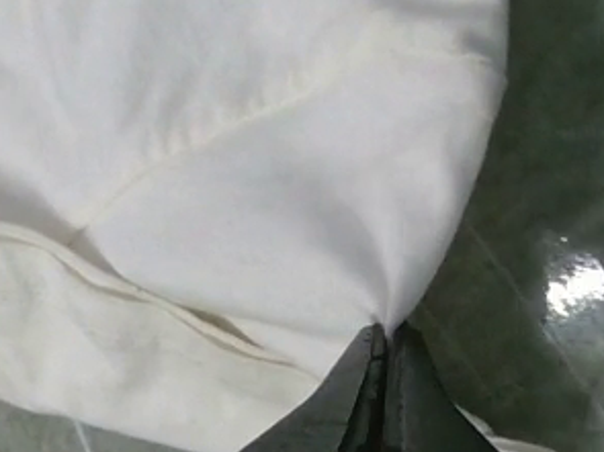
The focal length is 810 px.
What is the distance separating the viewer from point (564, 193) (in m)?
0.164

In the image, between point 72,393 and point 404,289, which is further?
point 72,393

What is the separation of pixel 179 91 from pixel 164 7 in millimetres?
20

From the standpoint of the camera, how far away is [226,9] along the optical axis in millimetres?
191

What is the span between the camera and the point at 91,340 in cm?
24.8

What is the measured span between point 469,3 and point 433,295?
2.78 inches

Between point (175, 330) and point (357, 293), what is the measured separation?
0.072 m

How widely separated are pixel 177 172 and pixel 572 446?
118 millimetres

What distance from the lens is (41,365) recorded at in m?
0.263

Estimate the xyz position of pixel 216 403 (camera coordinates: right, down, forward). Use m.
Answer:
(-0.024, 0.050, 0.231)

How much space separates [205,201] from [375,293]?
2.17 inches

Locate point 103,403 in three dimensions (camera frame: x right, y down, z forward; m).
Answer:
(-0.059, 0.054, 0.253)

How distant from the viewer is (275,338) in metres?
0.206

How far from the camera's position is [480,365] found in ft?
0.619

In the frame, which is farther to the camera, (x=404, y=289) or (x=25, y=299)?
(x=25, y=299)

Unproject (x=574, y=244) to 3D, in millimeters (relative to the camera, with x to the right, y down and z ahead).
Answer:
(58, 4, 166)

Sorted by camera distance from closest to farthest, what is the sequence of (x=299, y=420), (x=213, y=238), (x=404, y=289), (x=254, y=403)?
1. (x=299, y=420)
2. (x=404, y=289)
3. (x=213, y=238)
4. (x=254, y=403)

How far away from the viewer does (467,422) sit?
9.6 centimetres

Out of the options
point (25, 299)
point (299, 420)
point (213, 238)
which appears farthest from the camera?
point (25, 299)

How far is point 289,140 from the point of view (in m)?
0.186

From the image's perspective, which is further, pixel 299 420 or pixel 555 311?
pixel 555 311

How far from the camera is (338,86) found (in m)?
0.176

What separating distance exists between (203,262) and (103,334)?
55 millimetres
